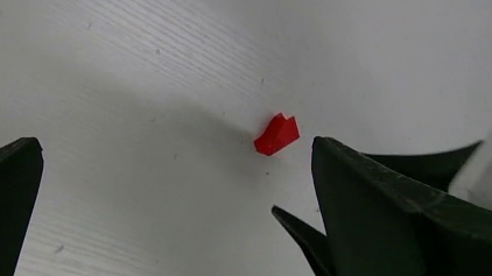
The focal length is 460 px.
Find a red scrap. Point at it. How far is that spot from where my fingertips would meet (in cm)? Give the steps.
Where the fingertips would meet: at (173, 147), depth: about 14.9 cm
Red scrap: at (282, 132), depth: about 34.4 cm
Forward = object depth - fingertip depth = 34.4 - 14.9 = 19.5 cm
Right of the fingertips: about 7.5 cm
Down from the fingertips: about 1.0 cm
Total distance = sqrt(forward^2 + right^2 + down^2) = sqrt(19.5^2 + 7.5^2 + 1.0^2) = 20.9 cm
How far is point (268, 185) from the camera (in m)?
0.363
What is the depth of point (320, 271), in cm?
28.9
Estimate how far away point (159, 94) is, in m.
0.306
